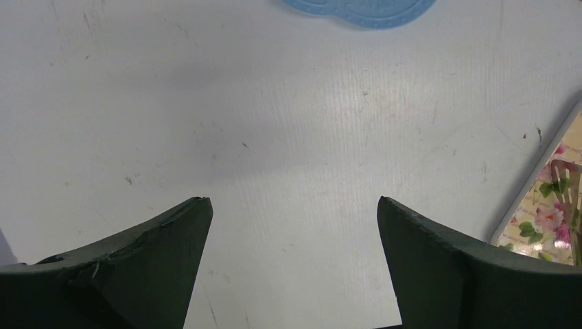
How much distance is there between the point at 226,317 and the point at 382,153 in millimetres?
283

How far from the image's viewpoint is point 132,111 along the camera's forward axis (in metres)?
0.30

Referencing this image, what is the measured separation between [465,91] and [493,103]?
0.114 ft

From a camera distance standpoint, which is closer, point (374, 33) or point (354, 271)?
point (374, 33)

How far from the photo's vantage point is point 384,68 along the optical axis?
0.976 ft

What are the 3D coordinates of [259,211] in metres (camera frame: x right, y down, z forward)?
(-0.040, 0.049, 0.339)

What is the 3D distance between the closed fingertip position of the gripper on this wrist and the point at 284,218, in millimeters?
198

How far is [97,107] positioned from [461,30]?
1.223 feet

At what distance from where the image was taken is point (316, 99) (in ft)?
1.00

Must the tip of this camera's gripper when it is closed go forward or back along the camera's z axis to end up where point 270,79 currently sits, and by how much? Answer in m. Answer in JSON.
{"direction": "forward", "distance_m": 0.148}

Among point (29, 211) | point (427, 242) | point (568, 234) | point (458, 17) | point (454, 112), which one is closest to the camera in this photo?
point (427, 242)

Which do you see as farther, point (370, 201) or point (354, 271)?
point (354, 271)

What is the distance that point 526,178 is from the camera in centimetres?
33.7

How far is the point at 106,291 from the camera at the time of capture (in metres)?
0.07

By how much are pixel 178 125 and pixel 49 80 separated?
132 millimetres

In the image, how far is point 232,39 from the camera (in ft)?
0.94

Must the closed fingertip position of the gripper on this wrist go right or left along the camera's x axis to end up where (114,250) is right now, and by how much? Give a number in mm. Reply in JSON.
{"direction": "left", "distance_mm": 48}

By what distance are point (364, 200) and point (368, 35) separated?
173mm

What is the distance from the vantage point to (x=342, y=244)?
1.165 ft

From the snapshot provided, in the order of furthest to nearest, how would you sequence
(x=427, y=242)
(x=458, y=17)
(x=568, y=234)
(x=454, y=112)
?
(x=568, y=234), (x=454, y=112), (x=458, y=17), (x=427, y=242)

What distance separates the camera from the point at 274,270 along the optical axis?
36.3 centimetres

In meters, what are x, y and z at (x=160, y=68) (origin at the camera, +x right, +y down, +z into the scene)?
(-0.133, -0.098, 0.292)

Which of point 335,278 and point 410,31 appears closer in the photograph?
point 410,31

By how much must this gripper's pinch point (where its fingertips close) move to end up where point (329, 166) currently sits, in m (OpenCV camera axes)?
(0.039, -0.020, 0.177)

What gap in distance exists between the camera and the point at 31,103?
29.9 centimetres

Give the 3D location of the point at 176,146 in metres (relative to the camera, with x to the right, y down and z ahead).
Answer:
(-0.126, -0.023, 0.315)

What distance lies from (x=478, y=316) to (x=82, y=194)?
0.38 meters
